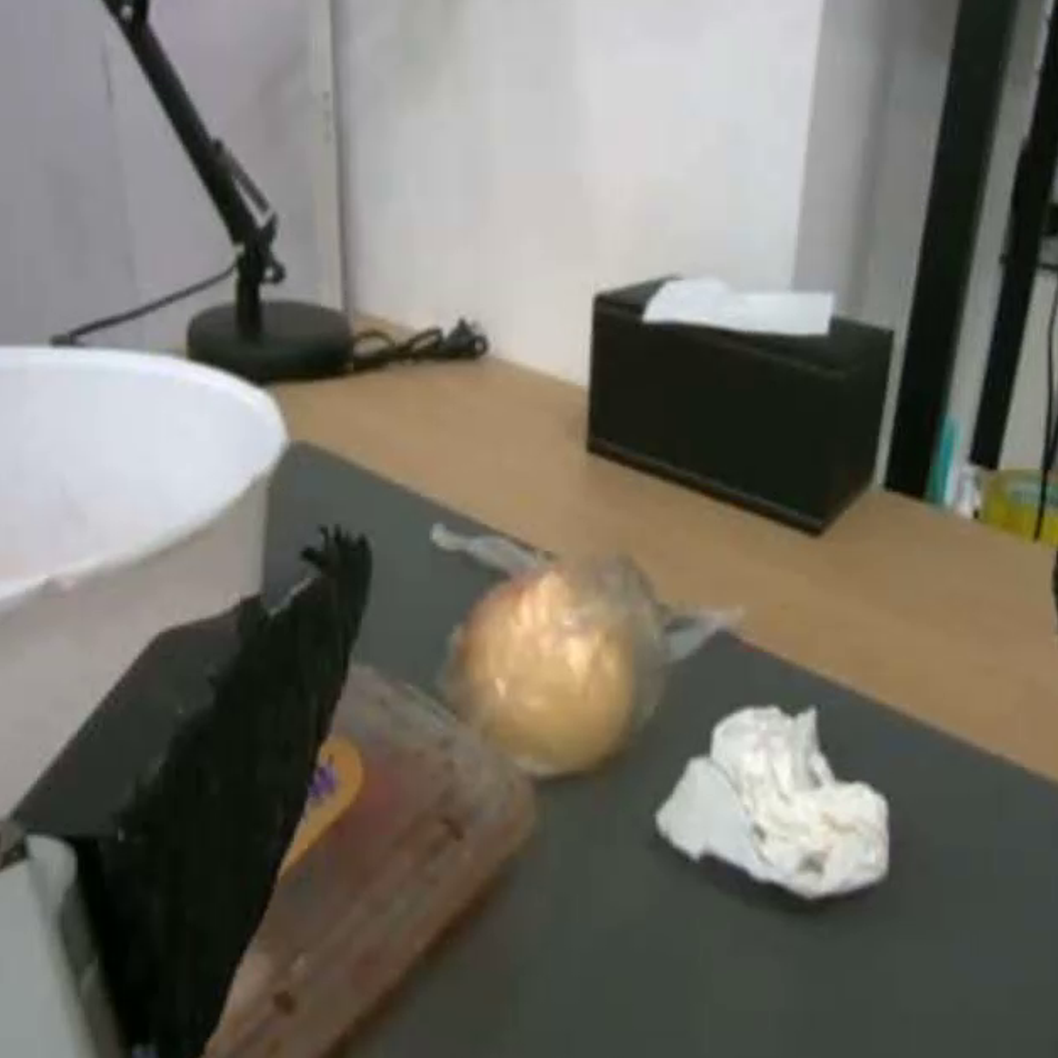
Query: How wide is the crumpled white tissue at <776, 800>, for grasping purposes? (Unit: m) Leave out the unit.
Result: 0.081
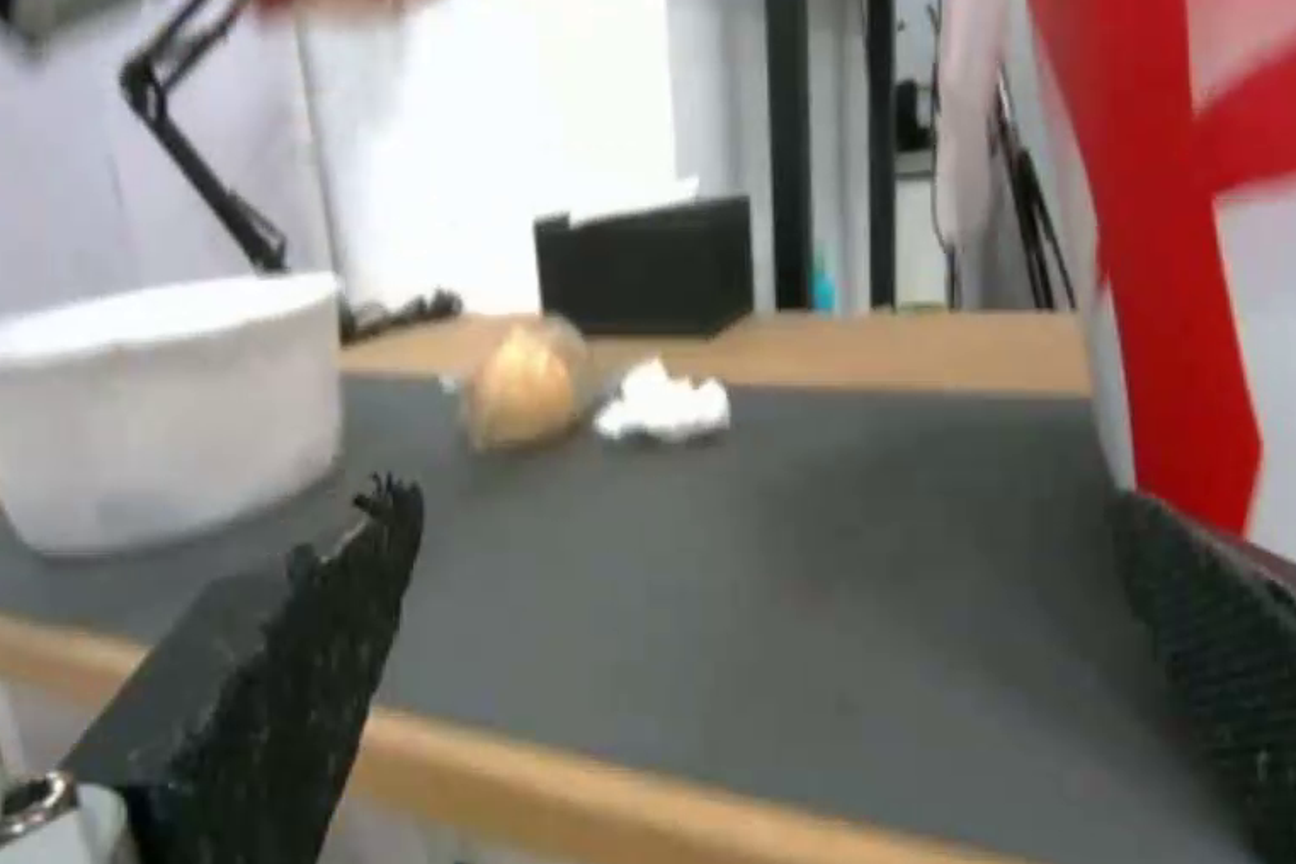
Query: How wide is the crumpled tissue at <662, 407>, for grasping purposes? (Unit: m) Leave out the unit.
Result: 0.054
